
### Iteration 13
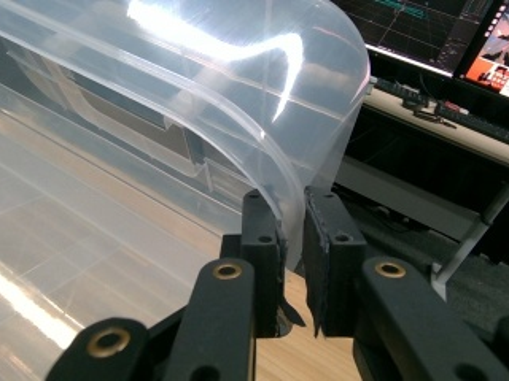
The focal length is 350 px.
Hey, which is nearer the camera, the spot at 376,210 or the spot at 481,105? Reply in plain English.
Comparing the spot at 376,210 with the spot at 481,105, the nearer to the camera is the spot at 481,105.

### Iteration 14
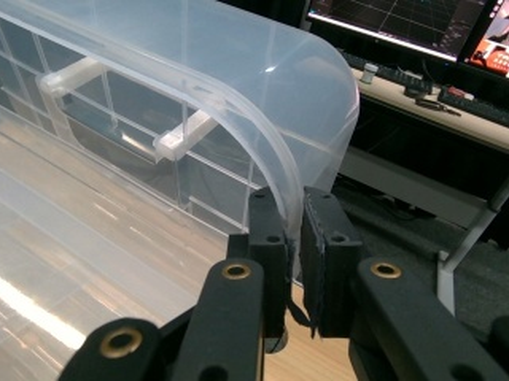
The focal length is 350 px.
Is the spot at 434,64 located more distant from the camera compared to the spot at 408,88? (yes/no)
Yes
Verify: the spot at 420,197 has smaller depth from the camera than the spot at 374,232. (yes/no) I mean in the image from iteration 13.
Yes

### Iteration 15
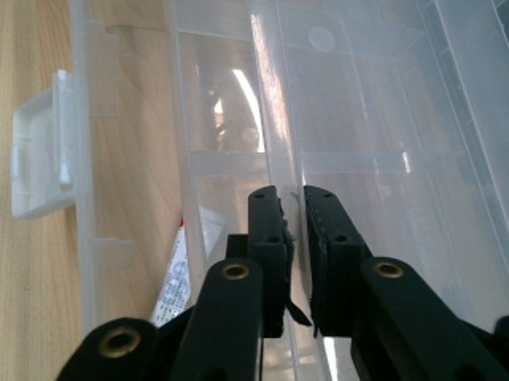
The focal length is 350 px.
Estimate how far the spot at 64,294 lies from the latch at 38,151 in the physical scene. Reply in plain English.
The latch at 38,151 and the spot at 64,294 sit about 0.3 ft from each other.

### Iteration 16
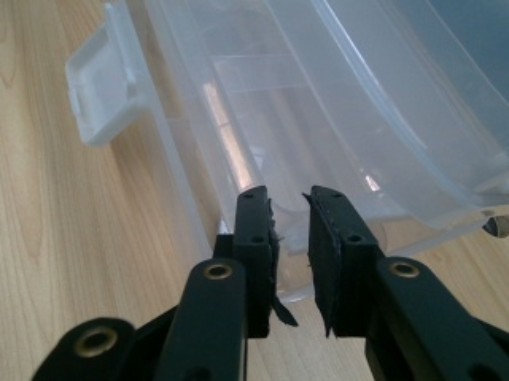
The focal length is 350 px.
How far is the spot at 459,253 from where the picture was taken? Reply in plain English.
Relative to the camera, the spot at 459,253 sits at a depth of 1.0 ft.
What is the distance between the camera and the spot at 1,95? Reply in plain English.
The range from the camera to the spot at 1,95 is 0.9 ft.
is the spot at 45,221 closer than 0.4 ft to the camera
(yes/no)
No
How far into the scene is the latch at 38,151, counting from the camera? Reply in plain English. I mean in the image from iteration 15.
The latch at 38,151 appears at a camera distance of 0.6 ft.
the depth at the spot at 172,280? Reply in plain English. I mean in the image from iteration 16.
The spot at 172,280 has a depth from the camera of 0.8 ft.
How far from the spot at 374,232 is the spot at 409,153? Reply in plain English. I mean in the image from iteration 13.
As the crow flies, the spot at 409,153 to the spot at 374,232 is 1.5 ft.
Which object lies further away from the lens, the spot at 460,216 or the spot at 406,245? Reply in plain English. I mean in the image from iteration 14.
Comparing how far the spot at 460,216 and the spot at 406,245 are from the camera, the farther is the spot at 406,245.
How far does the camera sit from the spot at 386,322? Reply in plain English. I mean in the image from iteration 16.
The spot at 386,322 sits 0.2 ft from the camera.
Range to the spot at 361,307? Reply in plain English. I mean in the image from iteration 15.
The distance between the lens and the spot at 361,307 is 0.2 ft.
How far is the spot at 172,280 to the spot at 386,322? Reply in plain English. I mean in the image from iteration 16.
The actual distance between the spot at 172,280 and the spot at 386,322 is close to 0.6 ft.
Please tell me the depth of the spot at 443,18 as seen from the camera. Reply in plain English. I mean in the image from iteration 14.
In camera coordinates, the spot at 443,18 has a depth of 4.1 ft.
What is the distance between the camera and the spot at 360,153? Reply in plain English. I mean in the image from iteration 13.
Looking through the camera, the spot at 360,153 is about 6.1 ft away.
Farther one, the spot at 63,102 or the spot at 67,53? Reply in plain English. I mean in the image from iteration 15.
Comparing the spot at 67,53 and the spot at 63,102, the more distant object is the spot at 67,53.
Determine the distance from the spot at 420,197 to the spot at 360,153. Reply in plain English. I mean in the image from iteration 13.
From the spot at 420,197 to the spot at 360,153 it is 1.4 ft.
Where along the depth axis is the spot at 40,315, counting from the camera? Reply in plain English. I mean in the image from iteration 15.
Measured from the camera, the spot at 40,315 is 0.7 ft away.
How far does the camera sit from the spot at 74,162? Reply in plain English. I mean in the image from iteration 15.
The spot at 74,162 sits 0.5 ft from the camera.
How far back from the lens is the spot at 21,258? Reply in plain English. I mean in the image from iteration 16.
The camera's distance to the spot at 21,258 comes out to 0.7 ft.
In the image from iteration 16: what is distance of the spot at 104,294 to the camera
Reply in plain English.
The distance between the lens and the spot at 104,294 is 0.7 ft.
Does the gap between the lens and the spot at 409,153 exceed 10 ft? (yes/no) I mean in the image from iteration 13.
No
